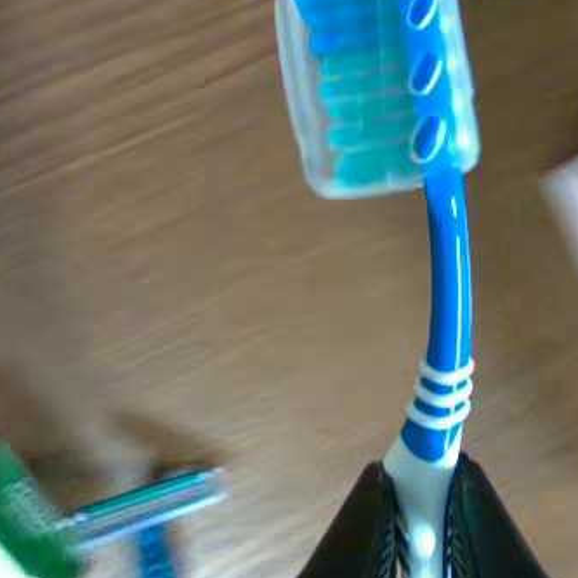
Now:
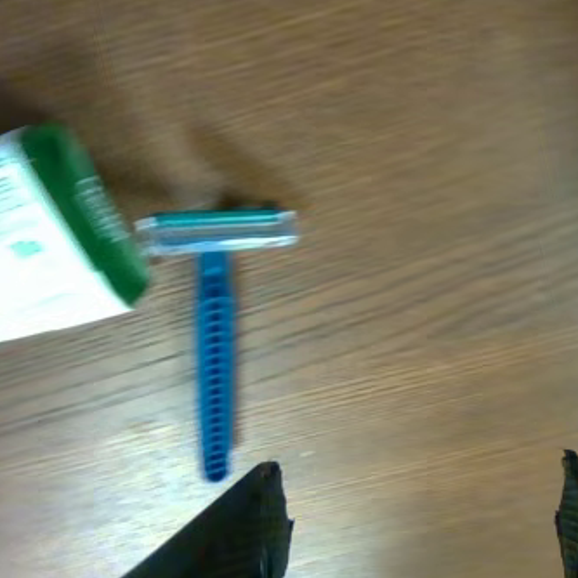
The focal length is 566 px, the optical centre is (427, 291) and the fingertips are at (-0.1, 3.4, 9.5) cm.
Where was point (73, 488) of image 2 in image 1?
out of view
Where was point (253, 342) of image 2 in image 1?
out of view
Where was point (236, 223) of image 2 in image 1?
[168, 494]
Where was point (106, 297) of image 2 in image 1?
out of view
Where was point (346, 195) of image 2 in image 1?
[267, 442]
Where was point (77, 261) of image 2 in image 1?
[10, 571]
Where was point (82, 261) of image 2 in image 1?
[15, 570]
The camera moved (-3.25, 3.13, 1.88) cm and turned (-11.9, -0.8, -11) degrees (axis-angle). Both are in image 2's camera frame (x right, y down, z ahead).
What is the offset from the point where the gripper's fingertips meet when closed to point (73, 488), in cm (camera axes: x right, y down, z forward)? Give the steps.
Match in image 1: out of view, so can't triangulate
Depth ≈ 23.0 cm
Right of the camera ≈ -14.6 cm
Down from the camera ≈ 8.1 cm
Offset = (right, down, depth) - fingertips = (-14.6, 8.1, 23.0) - (-0.1, 3.4, 9.5) = (-14.5, 4.7, 13.5) cm
If I closed now, would that point be between the fingertips? no
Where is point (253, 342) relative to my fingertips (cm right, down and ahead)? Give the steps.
Match in image 1: out of view, so can't triangulate
Depth ≈ 20.5 cm
Right of the camera = (x - centre x) * depth / focal length = (253 - 427) * 20.5 / 566 = -6.3 cm
Down from the camera = (y - centre y) * depth / focal length = (342 - 291) * 20.5 / 566 = 1.8 cm
Offset = (right, down, depth) - fingertips = (-6.3, 1.8, 20.5) - (-0.1, 3.4, 9.5) = (-6.2, -1.6, 11.0) cm
If I closed now, would that point be between the fingertips? no
